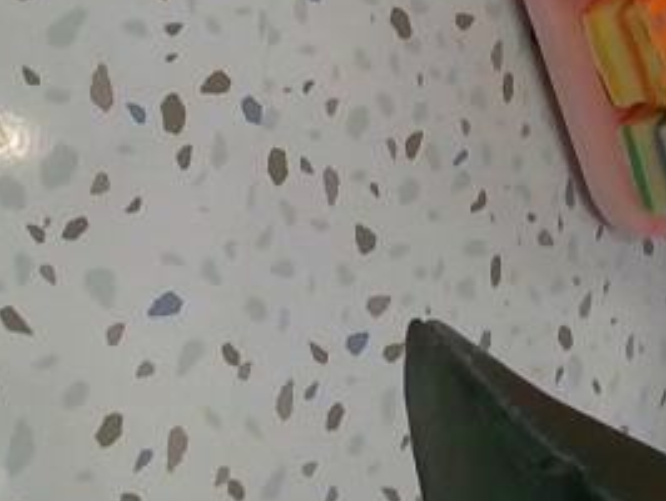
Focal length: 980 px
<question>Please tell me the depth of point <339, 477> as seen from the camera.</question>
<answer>54.1 cm.</answer>
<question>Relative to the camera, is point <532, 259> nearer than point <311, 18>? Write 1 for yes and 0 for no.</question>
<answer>0</answer>
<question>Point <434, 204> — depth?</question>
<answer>59.4 cm.</answer>
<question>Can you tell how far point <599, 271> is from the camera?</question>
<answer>73.9 cm.</answer>
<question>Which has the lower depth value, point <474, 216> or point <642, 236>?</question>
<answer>Point <474, 216>.</answer>
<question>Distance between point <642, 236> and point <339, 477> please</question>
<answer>32.2 cm.</answer>
